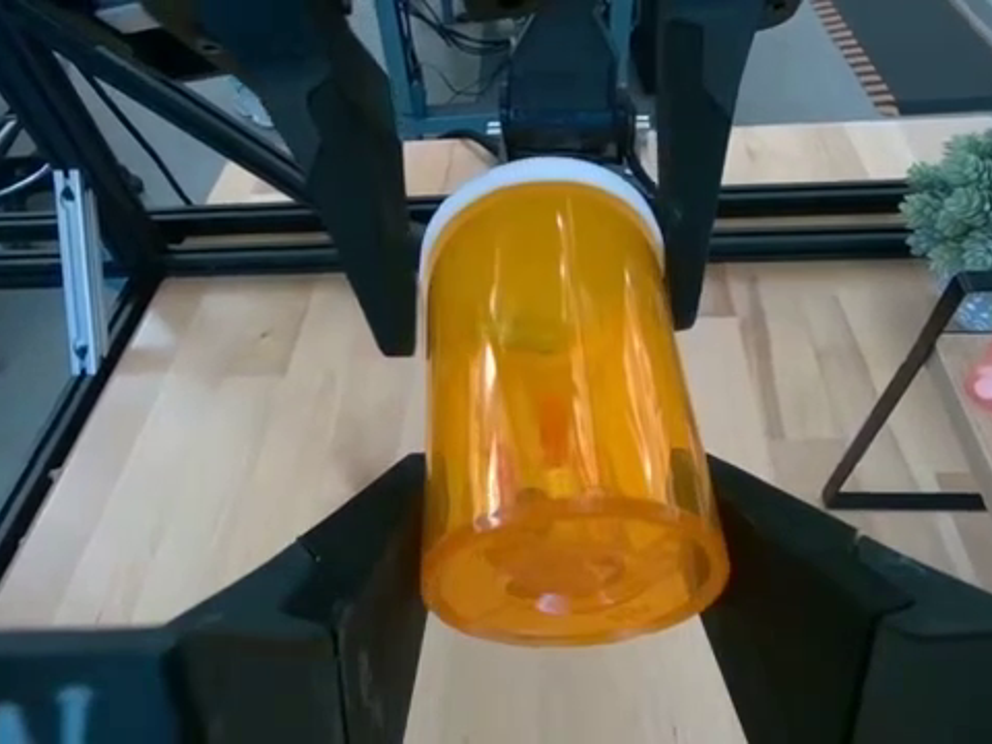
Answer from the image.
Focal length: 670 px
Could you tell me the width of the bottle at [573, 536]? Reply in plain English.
The estimated width of the bottle at [573, 536] is 38 millimeters.
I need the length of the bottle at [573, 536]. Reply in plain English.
The overall length of the bottle at [573, 536] works out to 79 millimeters.
